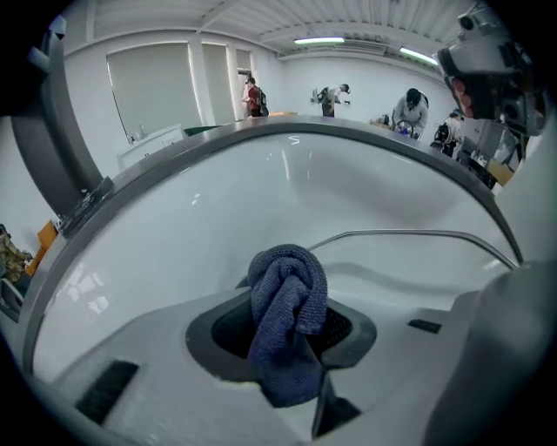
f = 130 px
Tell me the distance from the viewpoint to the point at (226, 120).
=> I'd estimate 2.63 meters.
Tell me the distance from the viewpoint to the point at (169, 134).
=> I'd estimate 1.42 meters.
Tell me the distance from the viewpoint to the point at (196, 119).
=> I'd estimate 2.07 meters.
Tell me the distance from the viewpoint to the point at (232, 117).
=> I'd estimate 2.71 meters.
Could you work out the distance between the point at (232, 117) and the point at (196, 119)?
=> About 1.00 meters.
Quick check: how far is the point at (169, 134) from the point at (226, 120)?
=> Just about 1.72 meters.
